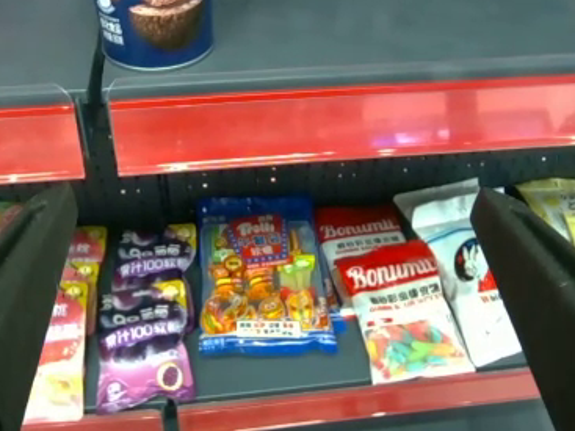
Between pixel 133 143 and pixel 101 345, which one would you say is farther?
pixel 101 345

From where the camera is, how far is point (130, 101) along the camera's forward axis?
0.866 ft

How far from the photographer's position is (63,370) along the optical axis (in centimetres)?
57.1

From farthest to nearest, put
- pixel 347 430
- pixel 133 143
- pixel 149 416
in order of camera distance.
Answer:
pixel 347 430 → pixel 149 416 → pixel 133 143

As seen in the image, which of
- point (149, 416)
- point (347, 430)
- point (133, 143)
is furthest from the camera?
point (347, 430)

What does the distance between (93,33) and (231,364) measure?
1.347 feet

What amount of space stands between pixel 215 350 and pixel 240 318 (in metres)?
0.047

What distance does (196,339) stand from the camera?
61.7 cm

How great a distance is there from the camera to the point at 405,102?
28.8cm

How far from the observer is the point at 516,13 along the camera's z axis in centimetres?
35.4

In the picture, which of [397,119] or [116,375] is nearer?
[397,119]

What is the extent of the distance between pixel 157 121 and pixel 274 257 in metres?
0.424

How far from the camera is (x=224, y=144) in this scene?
278 millimetres

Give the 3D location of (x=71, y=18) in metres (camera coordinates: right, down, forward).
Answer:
(-0.140, -0.128, 0.324)

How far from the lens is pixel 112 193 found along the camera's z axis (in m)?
0.709

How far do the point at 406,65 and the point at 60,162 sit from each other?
197mm

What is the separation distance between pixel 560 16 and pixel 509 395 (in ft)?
1.532

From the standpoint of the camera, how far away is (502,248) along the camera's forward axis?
119mm

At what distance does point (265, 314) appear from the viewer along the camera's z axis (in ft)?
2.025

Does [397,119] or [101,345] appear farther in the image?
[101,345]

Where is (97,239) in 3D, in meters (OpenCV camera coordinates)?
(-0.265, 0.033, 0.698)

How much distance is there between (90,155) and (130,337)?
1.246 feet

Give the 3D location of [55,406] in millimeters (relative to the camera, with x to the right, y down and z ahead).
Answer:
(-261, 216, 553)
